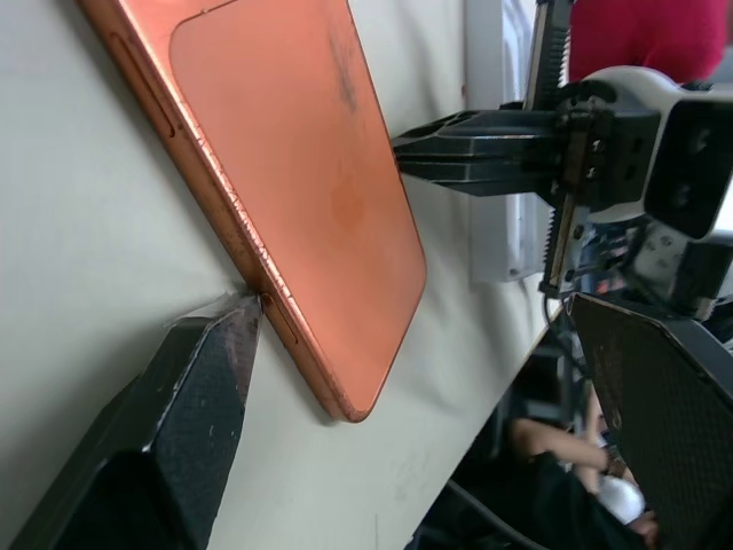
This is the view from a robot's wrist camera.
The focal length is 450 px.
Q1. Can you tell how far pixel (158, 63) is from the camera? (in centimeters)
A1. 7.1cm

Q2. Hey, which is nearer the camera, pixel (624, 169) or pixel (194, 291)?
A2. pixel (194, 291)

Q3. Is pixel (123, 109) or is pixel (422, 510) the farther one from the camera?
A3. pixel (422, 510)

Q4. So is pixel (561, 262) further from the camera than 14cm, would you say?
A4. yes

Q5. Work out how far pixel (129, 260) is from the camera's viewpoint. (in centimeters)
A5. 7.8cm

